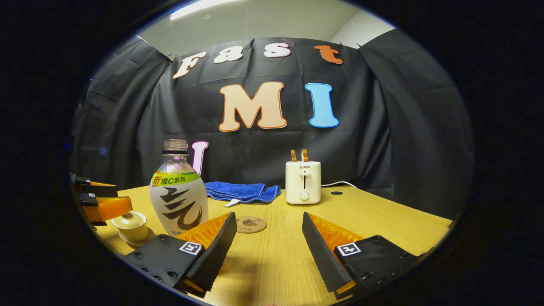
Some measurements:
Q: Quick one: how much further out is the folded blue towel at <242, 191> than the bottle at <179, 196>?
A: roughly 38cm
Q: Checking: how far is the coaster at <252, 224> from my camera right now?
A: roughly 27cm
Q: Depth check: which is nearer the camera, the point at <221, 60> or the cream toaster at <302, 182>?
A: the cream toaster at <302, 182>
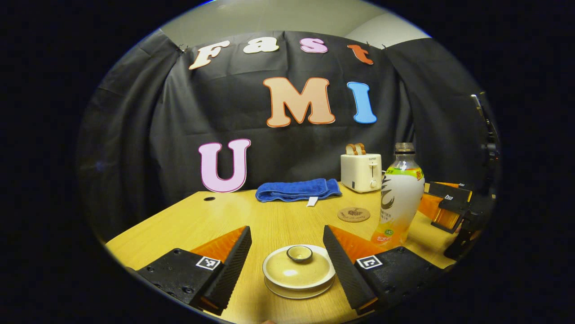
Q: Quick one: how much further out is the point at <309, 92> than the capless bottle at <400, 195>?
A: roughly 58cm
Q: Checking: how far is the round coaster at <354, 214> from my camera right now?
A: roughly 33cm
Q: Depth check: which is nearer the camera, the point at <251, 249> or the point at <293, 108>?
A: the point at <251, 249>
